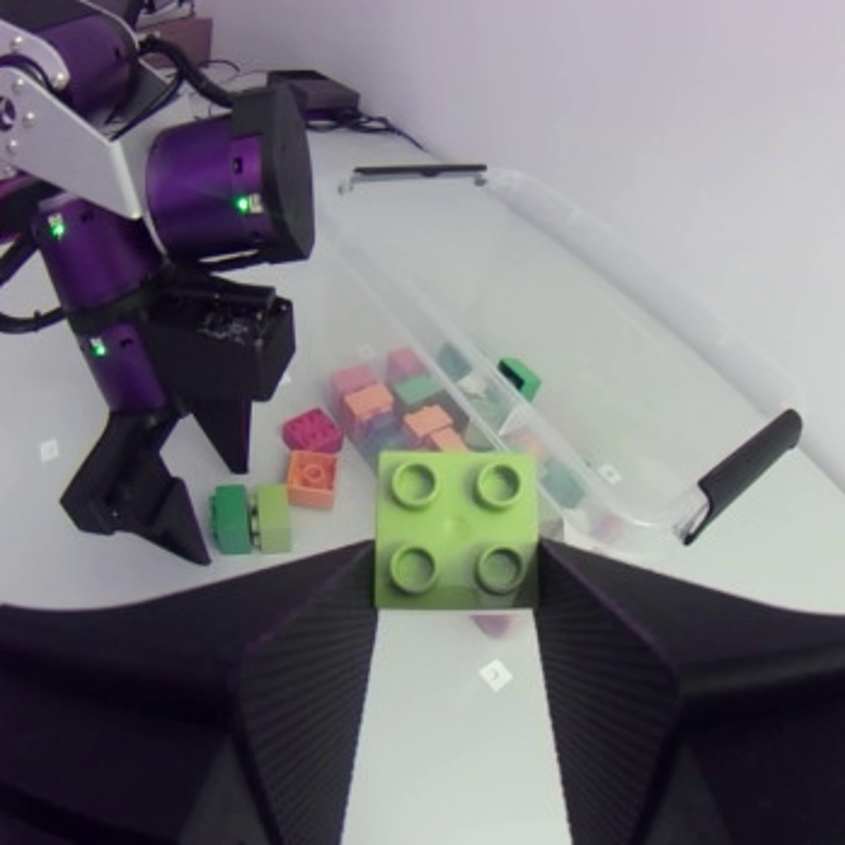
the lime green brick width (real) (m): 0.031
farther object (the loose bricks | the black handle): loose bricks
